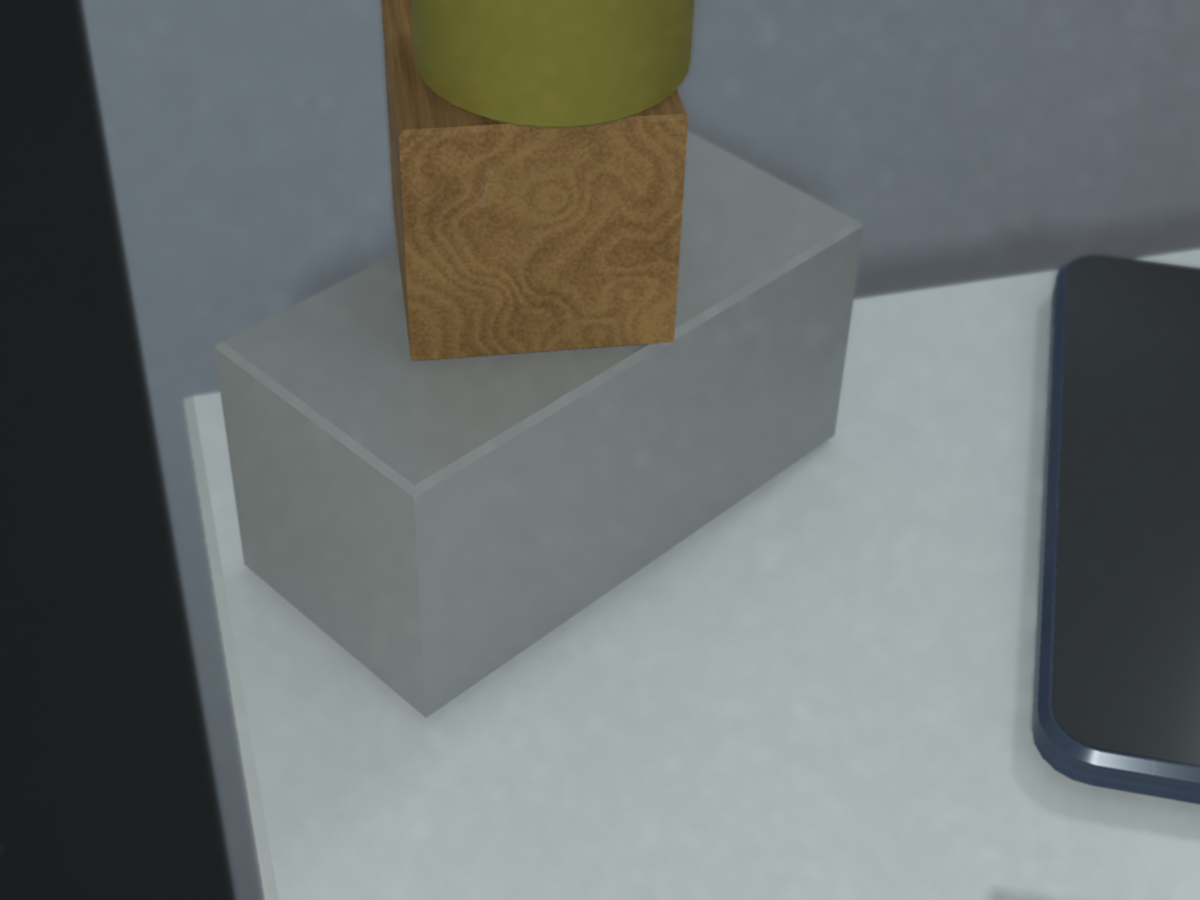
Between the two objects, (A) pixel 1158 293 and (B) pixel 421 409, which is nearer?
(B) pixel 421 409

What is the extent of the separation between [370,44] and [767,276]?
0.291m

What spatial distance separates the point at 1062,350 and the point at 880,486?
0.051 meters

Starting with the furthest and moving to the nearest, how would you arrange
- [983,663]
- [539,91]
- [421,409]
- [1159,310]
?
[1159,310] → [983,663] → [421,409] → [539,91]

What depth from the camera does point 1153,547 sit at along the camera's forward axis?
331 millimetres

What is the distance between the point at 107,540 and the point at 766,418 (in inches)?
36.58

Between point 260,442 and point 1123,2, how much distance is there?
435 mm

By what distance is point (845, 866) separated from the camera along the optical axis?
11.33 inches

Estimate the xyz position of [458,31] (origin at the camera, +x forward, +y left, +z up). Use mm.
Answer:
(265, 20, 59)

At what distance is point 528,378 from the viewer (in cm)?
29.5

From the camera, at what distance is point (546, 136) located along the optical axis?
0.273m

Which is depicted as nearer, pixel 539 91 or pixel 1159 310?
pixel 539 91

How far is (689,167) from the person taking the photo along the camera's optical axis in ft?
1.122

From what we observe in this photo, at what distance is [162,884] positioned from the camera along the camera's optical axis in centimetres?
100.3

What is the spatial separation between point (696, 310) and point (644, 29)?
5.8 cm

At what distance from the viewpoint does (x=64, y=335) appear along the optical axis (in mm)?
1360

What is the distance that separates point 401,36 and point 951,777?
146 millimetres

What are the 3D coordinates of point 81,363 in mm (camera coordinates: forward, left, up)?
(1336, 369, 62)

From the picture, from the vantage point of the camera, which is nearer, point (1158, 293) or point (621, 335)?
point (621, 335)

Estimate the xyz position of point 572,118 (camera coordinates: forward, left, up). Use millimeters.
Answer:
(269, 4, 47)

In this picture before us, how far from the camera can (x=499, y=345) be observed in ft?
0.974

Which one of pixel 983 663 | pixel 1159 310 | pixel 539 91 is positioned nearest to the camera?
pixel 539 91

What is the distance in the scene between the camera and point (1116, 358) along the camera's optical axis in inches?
14.65
